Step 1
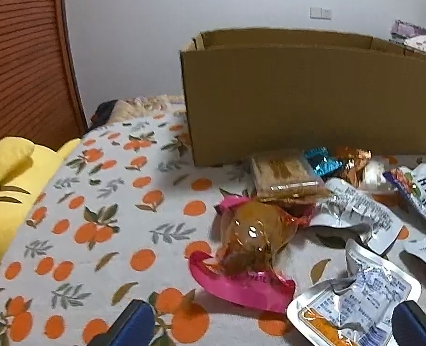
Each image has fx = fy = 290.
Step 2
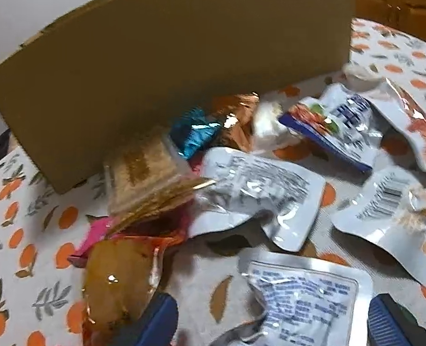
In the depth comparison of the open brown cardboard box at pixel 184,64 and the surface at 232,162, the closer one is the surface at 232,162.
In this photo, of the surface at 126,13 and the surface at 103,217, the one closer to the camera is the surface at 126,13.
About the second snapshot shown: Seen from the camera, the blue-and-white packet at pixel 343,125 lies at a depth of 0.172 m.
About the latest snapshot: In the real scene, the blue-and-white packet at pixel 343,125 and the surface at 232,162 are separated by 0.076 m, point to point.
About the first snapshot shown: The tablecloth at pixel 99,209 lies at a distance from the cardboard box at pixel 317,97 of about 0.232 m.
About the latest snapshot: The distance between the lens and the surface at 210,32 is 0.193 m.
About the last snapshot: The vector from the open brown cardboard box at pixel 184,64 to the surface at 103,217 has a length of 0.121 m.
